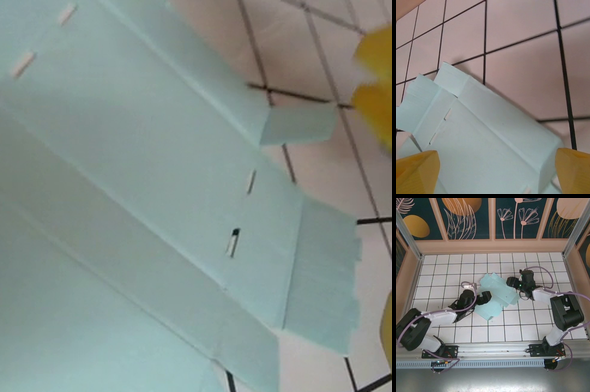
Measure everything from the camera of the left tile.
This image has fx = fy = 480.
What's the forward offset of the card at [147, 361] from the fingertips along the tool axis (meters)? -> About 0.068 meters
